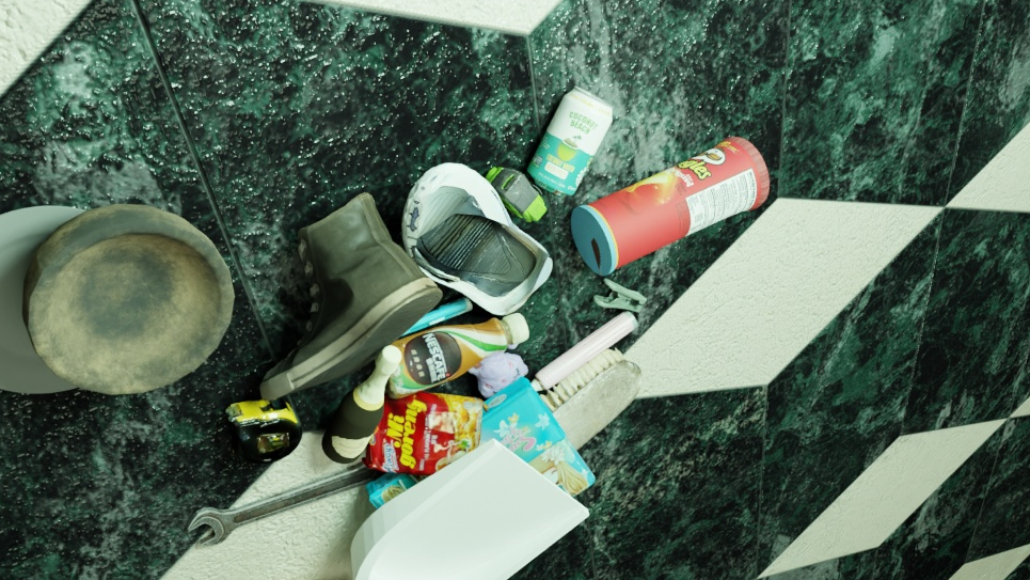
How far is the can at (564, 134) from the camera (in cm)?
99.4
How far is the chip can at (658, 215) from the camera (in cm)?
109.7
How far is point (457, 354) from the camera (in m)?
1.023
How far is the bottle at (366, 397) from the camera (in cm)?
99.9
